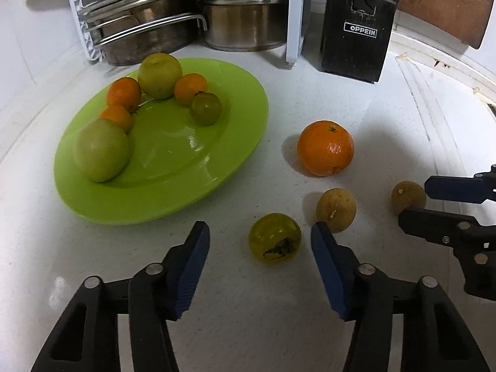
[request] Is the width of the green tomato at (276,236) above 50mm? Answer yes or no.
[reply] no
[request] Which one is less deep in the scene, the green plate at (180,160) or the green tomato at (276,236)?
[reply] the green tomato
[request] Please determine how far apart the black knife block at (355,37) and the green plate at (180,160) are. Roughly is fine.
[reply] approx. 240mm
